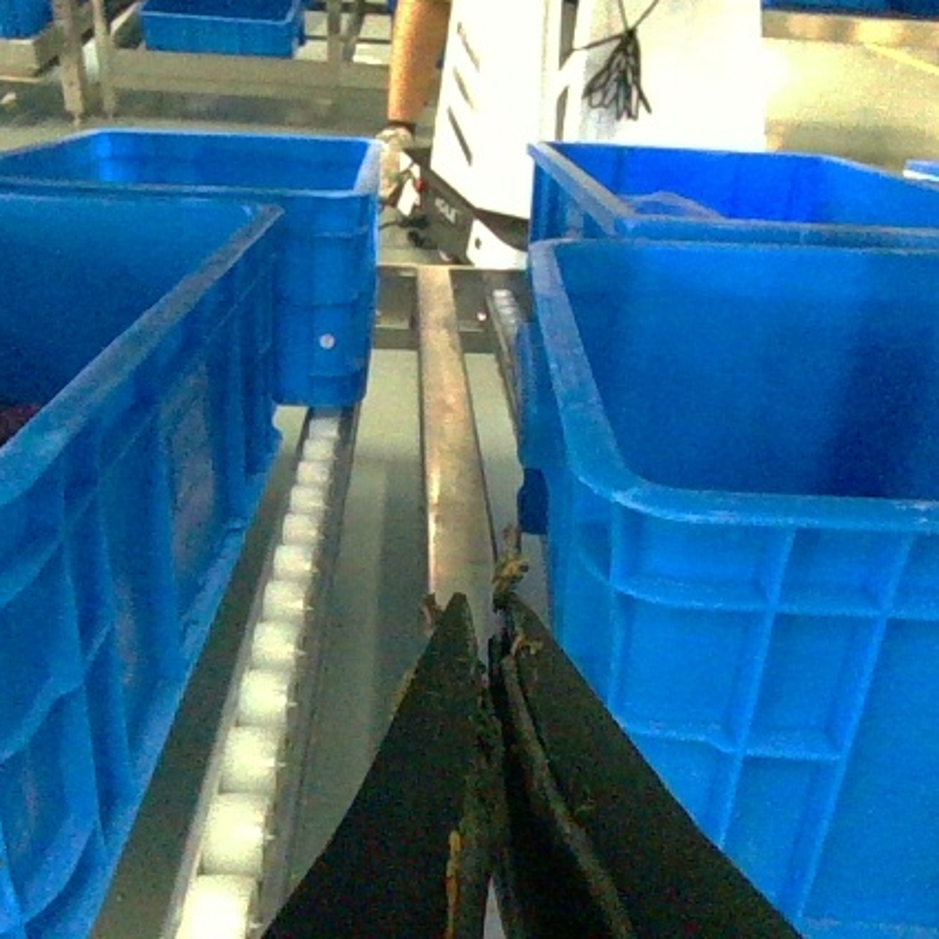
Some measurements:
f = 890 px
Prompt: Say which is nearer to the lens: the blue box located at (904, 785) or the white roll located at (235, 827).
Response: blue box

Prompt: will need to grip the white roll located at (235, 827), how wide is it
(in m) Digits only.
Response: 0.023

